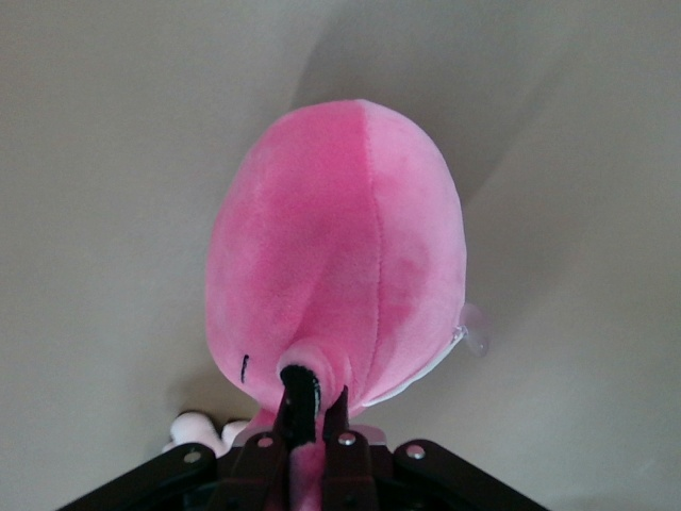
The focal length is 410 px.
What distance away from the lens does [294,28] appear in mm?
263

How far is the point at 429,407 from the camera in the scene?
44.3cm

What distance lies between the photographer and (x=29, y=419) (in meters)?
0.46

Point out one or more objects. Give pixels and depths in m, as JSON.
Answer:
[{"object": "pink toy", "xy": [341, 257], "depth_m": 0.153}]

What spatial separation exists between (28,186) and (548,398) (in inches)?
20.55

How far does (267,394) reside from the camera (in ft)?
0.49

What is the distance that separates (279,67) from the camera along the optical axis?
0.27 m

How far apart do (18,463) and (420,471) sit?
1.983ft

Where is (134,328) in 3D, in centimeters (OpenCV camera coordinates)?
(-19.8, 6.8, 39.0)

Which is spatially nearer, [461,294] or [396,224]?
[396,224]

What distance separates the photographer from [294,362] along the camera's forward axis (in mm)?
133

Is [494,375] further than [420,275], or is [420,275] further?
[494,375]

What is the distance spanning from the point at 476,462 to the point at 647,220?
332mm

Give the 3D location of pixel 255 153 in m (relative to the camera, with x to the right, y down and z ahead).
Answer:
(-0.037, -0.044, 0.175)

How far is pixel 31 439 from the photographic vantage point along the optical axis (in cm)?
47.3

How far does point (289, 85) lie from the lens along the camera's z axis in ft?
0.92

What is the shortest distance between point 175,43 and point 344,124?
173 millimetres
